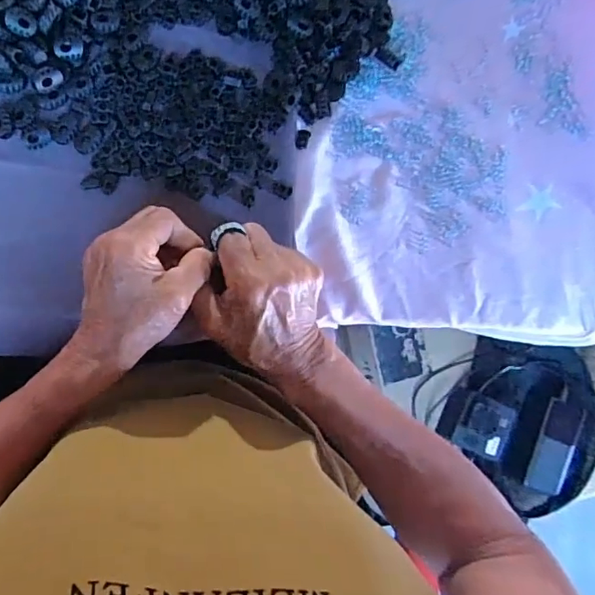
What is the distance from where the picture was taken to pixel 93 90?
1.152ft

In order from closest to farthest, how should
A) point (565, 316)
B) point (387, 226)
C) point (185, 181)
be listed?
1. point (185, 181)
2. point (387, 226)
3. point (565, 316)

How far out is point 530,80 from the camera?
49.4 cm

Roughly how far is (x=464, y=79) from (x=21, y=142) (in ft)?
1.206

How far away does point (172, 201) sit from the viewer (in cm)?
37.4

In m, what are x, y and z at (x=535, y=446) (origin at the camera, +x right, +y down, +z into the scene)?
(0.316, 0.203, 0.829)

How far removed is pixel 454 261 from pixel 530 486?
510 mm

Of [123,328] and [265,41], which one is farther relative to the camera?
[265,41]

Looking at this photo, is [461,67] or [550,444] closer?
[461,67]

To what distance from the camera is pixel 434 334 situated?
2.724 ft

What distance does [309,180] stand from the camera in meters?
0.417

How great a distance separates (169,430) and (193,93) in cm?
25.1

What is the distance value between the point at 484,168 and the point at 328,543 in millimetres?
342

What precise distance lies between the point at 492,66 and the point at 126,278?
37.3cm

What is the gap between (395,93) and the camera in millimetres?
445

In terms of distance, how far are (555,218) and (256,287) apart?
294mm

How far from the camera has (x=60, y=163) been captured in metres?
0.347

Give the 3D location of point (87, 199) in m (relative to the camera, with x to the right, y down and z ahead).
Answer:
(-0.156, -0.074, 0.354)

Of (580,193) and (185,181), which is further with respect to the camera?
(580,193)

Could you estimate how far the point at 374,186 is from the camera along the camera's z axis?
439mm

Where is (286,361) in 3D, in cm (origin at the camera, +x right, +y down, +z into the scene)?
(-1.2, 4.2, 36.2)

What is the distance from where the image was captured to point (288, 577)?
23.0 centimetres

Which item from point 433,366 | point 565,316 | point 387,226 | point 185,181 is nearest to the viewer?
point 185,181
